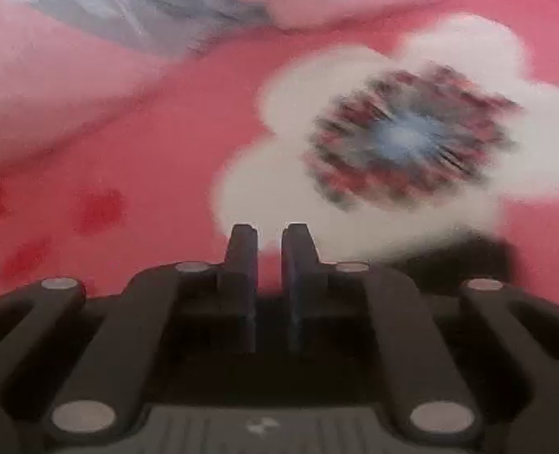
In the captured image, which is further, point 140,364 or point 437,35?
point 437,35

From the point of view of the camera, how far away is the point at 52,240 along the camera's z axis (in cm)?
38.9

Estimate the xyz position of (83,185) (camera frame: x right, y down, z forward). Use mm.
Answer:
(-139, -26, 418)

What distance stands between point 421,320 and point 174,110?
1.228ft

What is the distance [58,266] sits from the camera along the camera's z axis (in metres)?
0.37

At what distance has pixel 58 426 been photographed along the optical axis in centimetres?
6.0

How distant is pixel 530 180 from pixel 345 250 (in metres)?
0.10

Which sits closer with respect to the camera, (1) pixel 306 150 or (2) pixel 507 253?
(2) pixel 507 253

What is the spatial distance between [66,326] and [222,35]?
1.364 feet

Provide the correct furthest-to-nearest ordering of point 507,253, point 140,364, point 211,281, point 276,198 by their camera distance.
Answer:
point 276,198 > point 507,253 > point 211,281 > point 140,364

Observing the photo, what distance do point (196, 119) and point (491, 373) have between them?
36.6 centimetres

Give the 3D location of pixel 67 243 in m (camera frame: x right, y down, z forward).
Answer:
(-0.137, 0.014, 0.381)

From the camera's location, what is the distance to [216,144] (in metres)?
0.40

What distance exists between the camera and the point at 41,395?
7.3cm

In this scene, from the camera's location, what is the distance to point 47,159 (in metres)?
0.46

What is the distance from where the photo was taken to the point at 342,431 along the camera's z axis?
0.06 metres

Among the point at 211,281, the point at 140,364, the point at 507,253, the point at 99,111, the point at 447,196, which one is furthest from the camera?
the point at 99,111

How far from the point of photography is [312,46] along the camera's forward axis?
0.42 metres

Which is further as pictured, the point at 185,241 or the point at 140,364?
the point at 185,241

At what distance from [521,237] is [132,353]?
0.748 ft

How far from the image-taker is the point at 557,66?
1.050 feet

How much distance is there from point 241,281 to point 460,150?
0.772 ft

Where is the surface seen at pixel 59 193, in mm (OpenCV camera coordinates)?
(-159, -21, 422)
